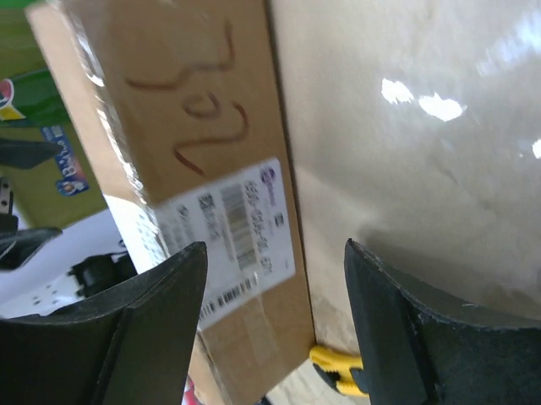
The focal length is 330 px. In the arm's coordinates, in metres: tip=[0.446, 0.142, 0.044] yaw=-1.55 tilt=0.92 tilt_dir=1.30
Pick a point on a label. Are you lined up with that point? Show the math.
Label: at (237, 213)
Going straight down, the gripper lands at: (327, 218)
Error right in the image: about -0.025 m
Error up in the image: about 0.006 m
Image right, in the arm's axes = (cos(yaw), sin(yaw)) = (cos(-1.55), sin(-1.55)) = (0.021, -1.000)
Image up, in the arm's axes = (-sin(yaw), cos(yaw)) = (1.000, 0.021)
Move = error right * image right + error up * image up = -0.025 * (0.021, -1.000) + 0.006 * (1.000, 0.021) = (0.005, 0.025) m
Target = tip + move = (0.446, 0.142) + (0.005, 0.025) = (0.451, 0.167) m
Distance to move = sqrt(0.005^2 + 0.025^2) = 0.025 m
Lined up (within 0.02 m)? 0.025 >= 0.02, so no
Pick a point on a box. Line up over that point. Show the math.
Box: at (175, 105)
Going straight down, the gripper lands at: (327, 218)
Error right in the image: about -0.036 m
Error up in the image: about 0.059 m
Image right, in the arm's axes = (cos(yaw), sin(yaw)) = (cos(-1.55), sin(-1.55)) = (0.021, -1.000)
Image up, in the arm's axes = (-sin(yaw), cos(yaw)) = (1.000, 0.021)
Move = error right * image right + error up * image up = -0.036 * (0.021, -1.000) + 0.059 * (1.000, 0.021) = (0.058, 0.037) m
Target = tip + move = (0.446, 0.142) + (0.058, 0.037) = (0.504, 0.179) m
Distance to move = sqrt(0.058^2 + 0.037^2) = 0.069 m
Lined up before the move (within 0.02 m)? 0.069 >= 0.02, so no
